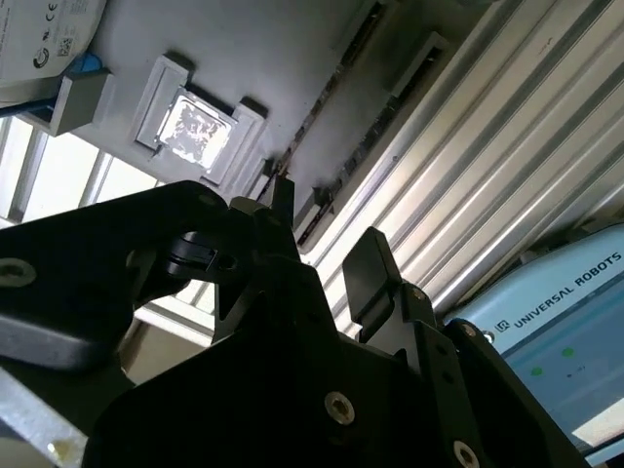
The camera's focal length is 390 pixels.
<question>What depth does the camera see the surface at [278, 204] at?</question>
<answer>12.8 centimetres or so.</answer>
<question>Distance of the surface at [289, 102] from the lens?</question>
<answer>22.4 centimetres from the camera.</answer>
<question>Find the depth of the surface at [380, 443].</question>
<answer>Roughly 6.6 centimetres.</answer>
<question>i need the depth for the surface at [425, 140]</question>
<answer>About 24.3 centimetres from the camera.</answer>
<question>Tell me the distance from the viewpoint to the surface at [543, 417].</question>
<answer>Somewhere near 8.5 centimetres.</answer>
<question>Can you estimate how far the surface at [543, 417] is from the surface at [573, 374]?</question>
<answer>Looks like 27.7 centimetres.</answer>
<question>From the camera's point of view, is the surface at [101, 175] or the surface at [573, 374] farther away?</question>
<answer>Farther: the surface at [573, 374]</answer>
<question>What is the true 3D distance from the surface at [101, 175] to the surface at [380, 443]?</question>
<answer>It's about 25.3 centimetres.</answer>
